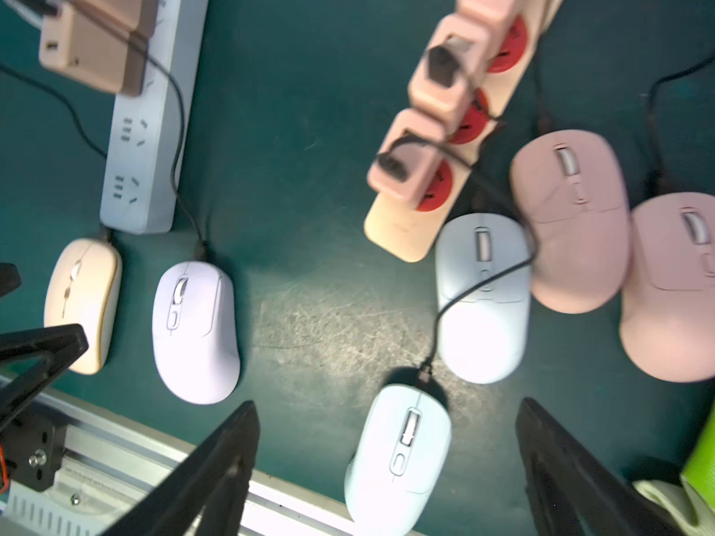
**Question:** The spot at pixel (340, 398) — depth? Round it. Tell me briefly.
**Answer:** Approximately 0.25 m.

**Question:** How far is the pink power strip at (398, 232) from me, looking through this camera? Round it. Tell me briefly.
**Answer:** Roughly 0.20 m from the viewpoint.

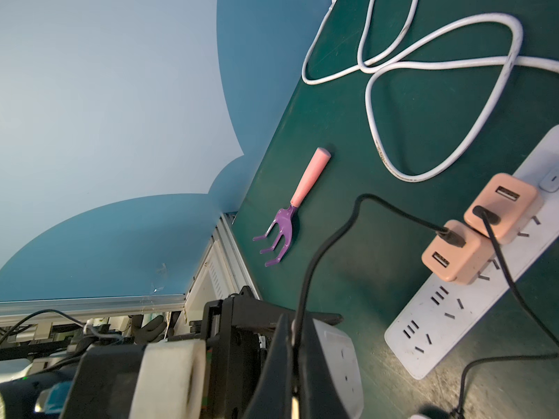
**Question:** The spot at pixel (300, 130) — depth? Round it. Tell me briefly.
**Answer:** Approximately 0.45 m.

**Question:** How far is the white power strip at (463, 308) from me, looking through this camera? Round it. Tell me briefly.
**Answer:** Roughly 0.20 m from the viewpoint.

